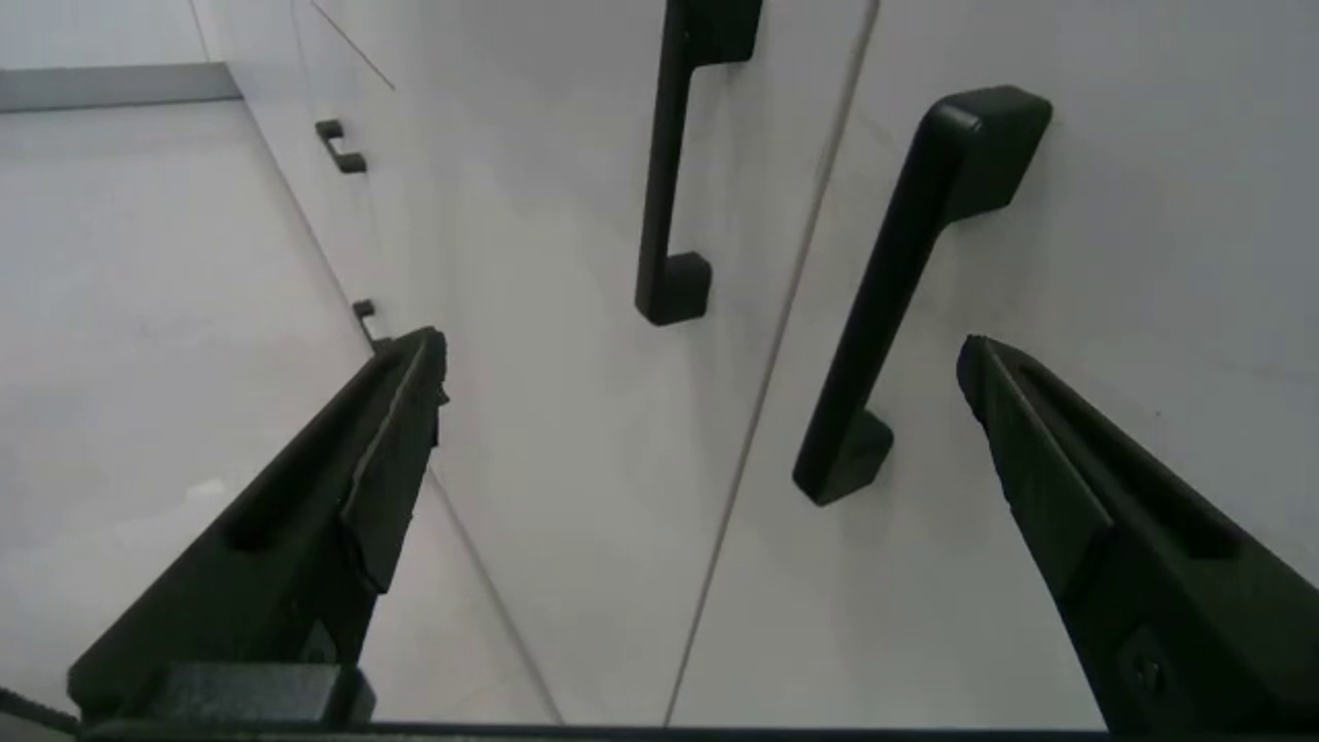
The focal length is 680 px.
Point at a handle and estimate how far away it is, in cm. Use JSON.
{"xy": [982, 126], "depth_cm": 11.8}
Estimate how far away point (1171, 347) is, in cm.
11.5
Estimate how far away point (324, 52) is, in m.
0.647
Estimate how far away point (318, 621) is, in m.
0.080
